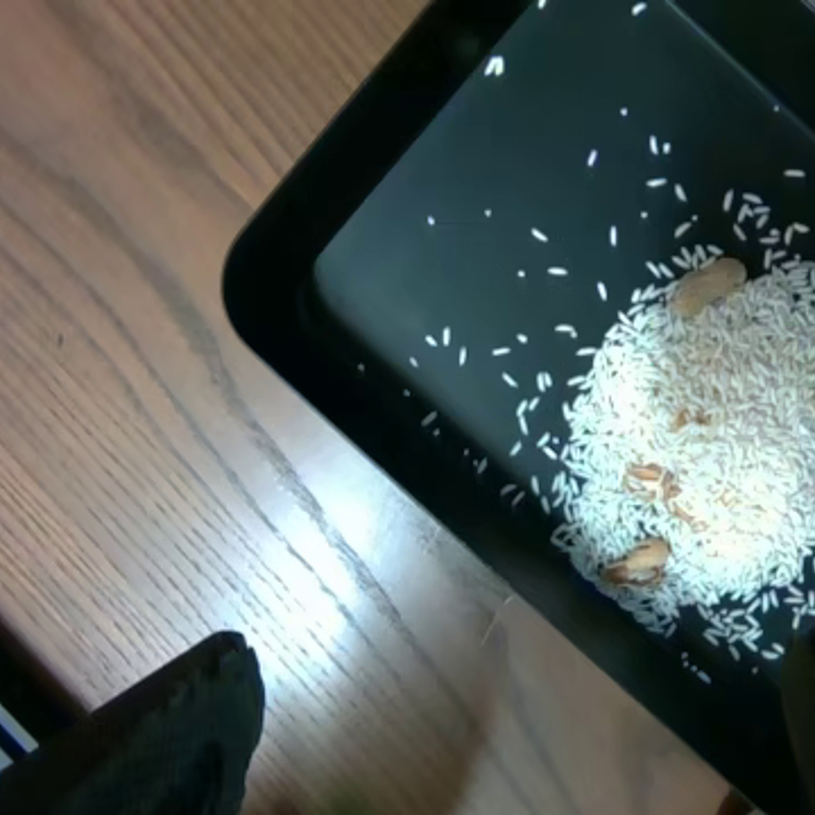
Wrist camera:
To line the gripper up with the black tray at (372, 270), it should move 2.0 in left and 0.0 in up.
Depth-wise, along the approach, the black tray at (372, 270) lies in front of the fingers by 7.5 in.
